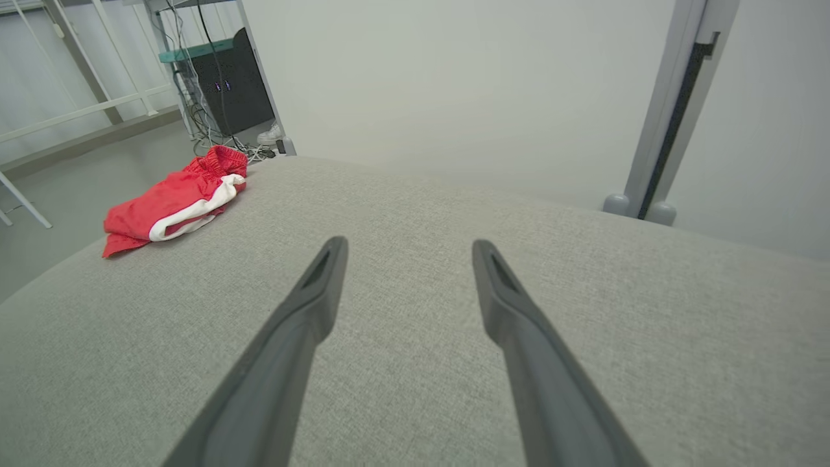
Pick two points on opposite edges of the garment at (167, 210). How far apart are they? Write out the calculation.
Physical span ≈ 22.3 cm
Endpoints: (104, 249), (247, 162)
Span in the image = √((247 - 104)² + (249 - 162)²) = 167 px
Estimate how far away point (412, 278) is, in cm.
26.6
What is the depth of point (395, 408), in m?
0.183
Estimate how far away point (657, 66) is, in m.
0.441
